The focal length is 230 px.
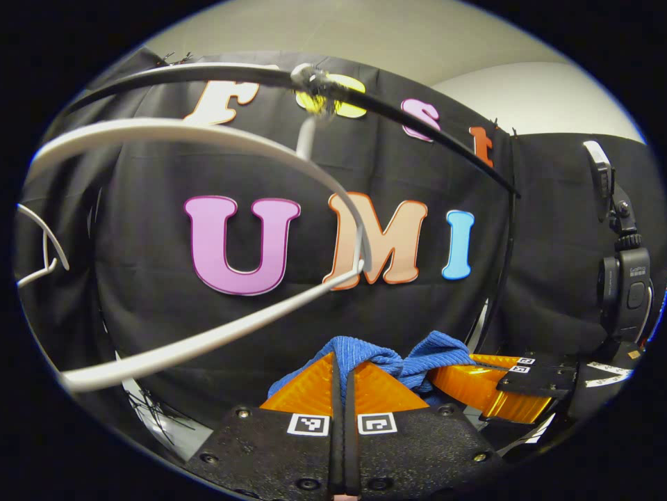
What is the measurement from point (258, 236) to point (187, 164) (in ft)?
0.999

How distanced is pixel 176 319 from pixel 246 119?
650 millimetres

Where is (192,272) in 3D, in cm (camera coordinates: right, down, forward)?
(-35.9, 6.1, 48.3)

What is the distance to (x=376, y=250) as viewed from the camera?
607mm

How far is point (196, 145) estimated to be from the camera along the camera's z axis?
0.452 meters

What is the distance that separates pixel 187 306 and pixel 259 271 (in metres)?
0.233

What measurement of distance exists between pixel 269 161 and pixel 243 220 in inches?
7.16

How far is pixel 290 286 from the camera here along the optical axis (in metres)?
0.561

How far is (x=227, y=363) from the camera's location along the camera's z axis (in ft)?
1.720

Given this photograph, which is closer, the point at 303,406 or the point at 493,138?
the point at 303,406

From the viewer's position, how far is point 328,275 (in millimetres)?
586

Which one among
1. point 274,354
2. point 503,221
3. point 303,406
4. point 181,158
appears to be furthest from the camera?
point 503,221

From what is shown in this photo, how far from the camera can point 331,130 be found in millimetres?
558

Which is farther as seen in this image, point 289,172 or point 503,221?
point 503,221

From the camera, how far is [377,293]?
2.076 ft

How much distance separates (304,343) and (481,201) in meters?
0.863

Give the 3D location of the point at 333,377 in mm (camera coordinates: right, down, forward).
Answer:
(0, 75, 99)

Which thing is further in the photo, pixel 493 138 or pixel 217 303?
pixel 493 138

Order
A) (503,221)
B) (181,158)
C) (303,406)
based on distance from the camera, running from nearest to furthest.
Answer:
(303,406) → (181,158) → (503,221)

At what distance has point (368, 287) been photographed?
0.623 meters

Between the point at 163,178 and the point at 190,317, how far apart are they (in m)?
0.426

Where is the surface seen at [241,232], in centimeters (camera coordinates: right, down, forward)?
(-22.6, -5.2, 51.2)

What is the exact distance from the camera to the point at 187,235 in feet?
1.546
